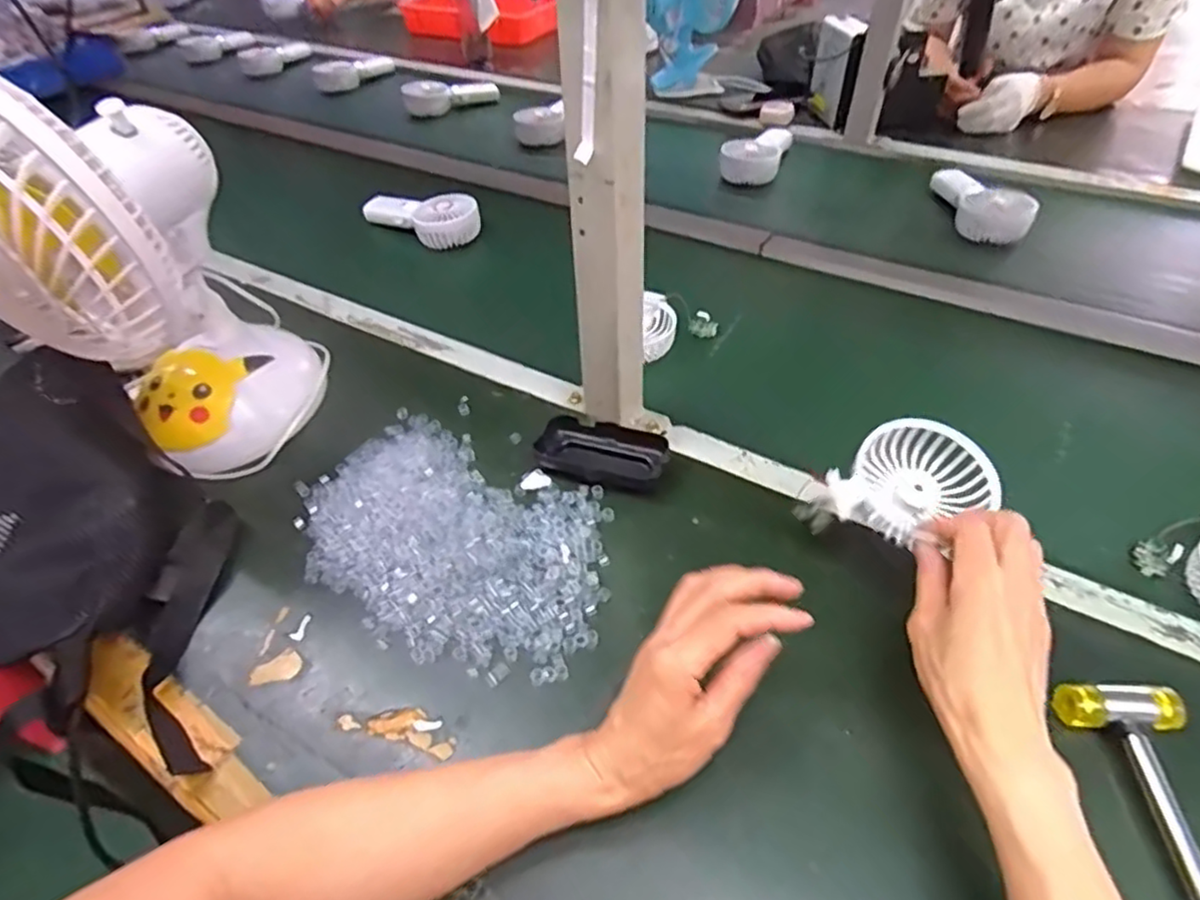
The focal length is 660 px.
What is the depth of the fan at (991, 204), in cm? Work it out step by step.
Endpoints: (929, 184), (1035, 220)
True size ≈ 15.2 cm
Size in the image = √((1035 − 929)² + (220 − 184)²) = 112 px
Distance from the camera = focal length × true size ÷ size in the image = 660 × 15.2 ÷ 112 = 89.6 cm
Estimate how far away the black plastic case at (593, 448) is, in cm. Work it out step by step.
Endpoints: (534, 442), (666, 464)
True size ≈ 11.4 cm
Size in the image = √((666 − 534)² + (464 − 442)²) = 134 px
Distance from the camera = focal length × true size ÷ size in the image = 660 × 11.4 ÷ 134 = 56.1 cm
